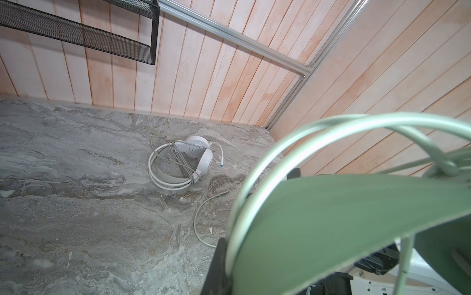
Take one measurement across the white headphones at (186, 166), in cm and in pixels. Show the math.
True size ≈ 16.0 cm
Opposite edges: (179, 140), (192, 183)
Size in pixels = √((192 - 179)² + (183 - 140)²) = 45 px
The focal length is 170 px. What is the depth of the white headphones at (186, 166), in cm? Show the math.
Distance = focal length × true size / size in pixels = 170 × 16.0 / 45 = 60.4 cm
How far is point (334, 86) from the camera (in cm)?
77.9
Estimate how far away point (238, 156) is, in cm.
78.2
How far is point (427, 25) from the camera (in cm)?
54.7
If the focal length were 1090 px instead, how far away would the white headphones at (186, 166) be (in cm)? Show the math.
Distance = focal length × true size / size in pixels = 1090 × 16.0 / 45 = 387.6 cm
